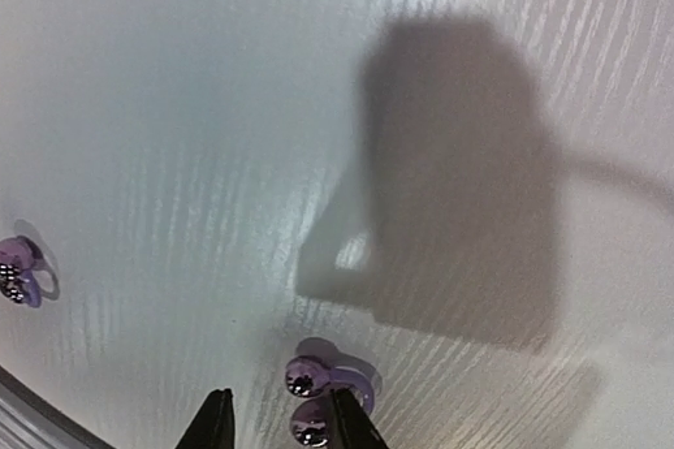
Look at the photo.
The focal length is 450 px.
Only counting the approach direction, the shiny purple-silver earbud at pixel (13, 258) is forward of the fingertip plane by 6 centimetres.
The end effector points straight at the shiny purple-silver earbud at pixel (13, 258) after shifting 10 centimetres to the left and 0 centimetres up.
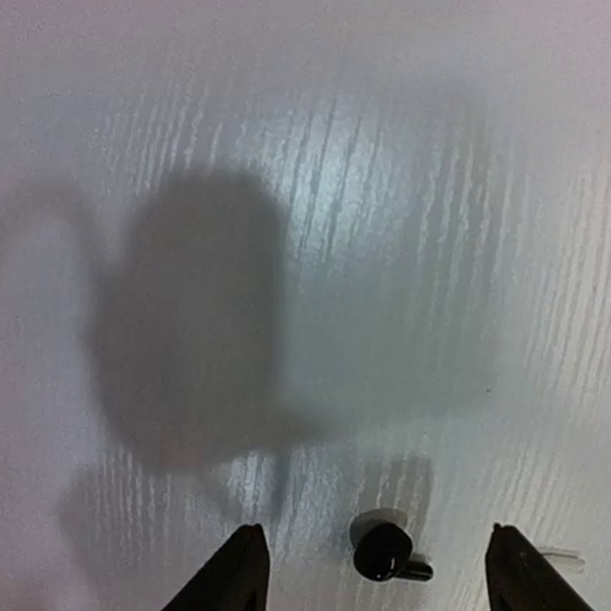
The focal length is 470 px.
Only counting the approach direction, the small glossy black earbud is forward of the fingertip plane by 2 centimetres.
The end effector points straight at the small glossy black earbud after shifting 0 centimetres to the right and 3 centimetres down.
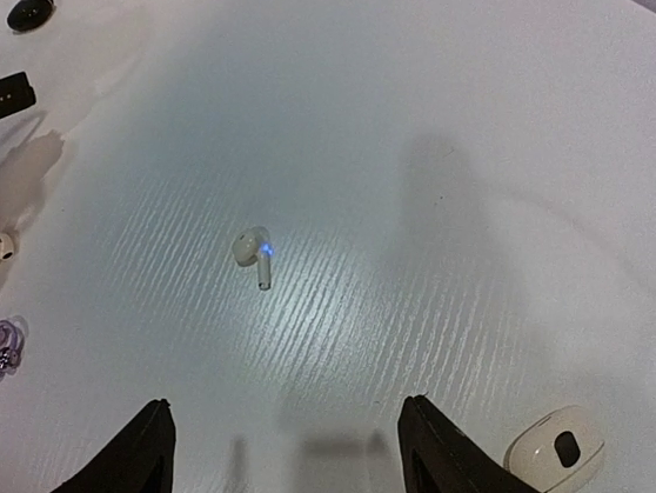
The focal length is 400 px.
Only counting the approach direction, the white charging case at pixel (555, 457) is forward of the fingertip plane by 1 centimetre.
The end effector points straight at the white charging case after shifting 13 centimetres to the right and 7 centimetres down.
